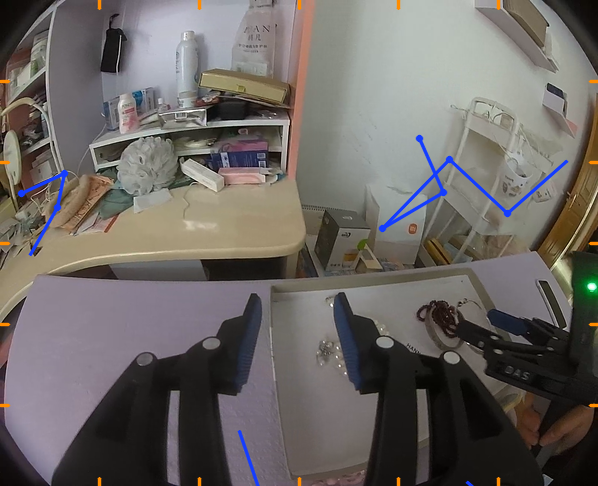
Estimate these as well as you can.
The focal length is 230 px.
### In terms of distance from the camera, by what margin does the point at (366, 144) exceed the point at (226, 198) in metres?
0.271

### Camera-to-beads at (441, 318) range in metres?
0.236

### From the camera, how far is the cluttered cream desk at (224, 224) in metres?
0.344

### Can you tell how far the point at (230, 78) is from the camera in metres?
0.372

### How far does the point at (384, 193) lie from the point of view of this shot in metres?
0.758

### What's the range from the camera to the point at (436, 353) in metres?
0.205

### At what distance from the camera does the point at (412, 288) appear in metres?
0.264

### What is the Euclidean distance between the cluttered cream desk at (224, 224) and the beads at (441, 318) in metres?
0.336

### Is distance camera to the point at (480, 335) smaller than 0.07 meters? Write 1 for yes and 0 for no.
0

